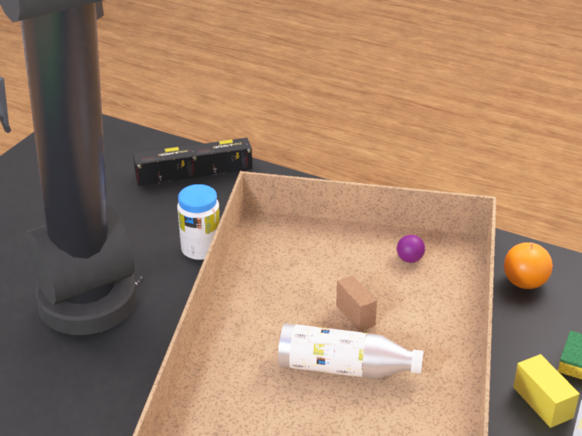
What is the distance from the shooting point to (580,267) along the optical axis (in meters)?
1.492

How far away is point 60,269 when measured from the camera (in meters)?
1.313

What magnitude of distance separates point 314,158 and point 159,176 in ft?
5.207

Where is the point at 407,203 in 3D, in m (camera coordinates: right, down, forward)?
(0.181, -0.023, 1.543)

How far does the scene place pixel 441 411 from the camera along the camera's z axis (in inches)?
49.57

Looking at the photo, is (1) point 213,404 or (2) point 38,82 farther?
(1) point 213,404

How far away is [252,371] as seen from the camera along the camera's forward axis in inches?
51.86

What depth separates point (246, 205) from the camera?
1.603 meters

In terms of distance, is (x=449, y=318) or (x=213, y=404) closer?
(x=213, y=404)

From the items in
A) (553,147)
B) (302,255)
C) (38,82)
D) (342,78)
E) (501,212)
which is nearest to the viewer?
(38,82)

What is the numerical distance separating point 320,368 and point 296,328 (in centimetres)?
6.1

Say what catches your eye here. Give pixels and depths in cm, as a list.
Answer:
- block [545,390]: 123.2 cm
- box [356,303]: 135.8 cm

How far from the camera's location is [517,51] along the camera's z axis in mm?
3813

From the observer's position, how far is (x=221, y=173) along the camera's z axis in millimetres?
1698

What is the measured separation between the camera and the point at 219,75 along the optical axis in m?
3.672

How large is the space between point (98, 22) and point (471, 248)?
2.852 metres

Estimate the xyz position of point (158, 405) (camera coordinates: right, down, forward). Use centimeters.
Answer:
(-16.3, 22.9, 121.5)

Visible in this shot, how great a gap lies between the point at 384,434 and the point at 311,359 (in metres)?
0.135
